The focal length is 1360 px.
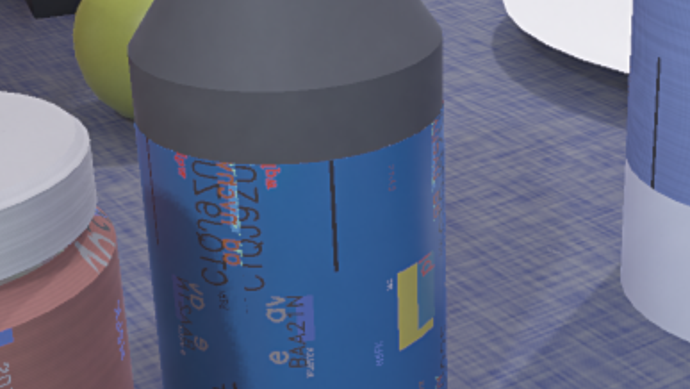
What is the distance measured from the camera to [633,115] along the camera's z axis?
14.59 inches

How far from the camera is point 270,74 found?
25.8 centimetres

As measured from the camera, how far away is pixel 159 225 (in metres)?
0.285

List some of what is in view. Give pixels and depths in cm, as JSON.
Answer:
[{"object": "bottle", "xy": [293, 195], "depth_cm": 26.7}]

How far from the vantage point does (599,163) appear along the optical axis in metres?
0.481

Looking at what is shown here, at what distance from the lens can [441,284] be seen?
301 millimetres
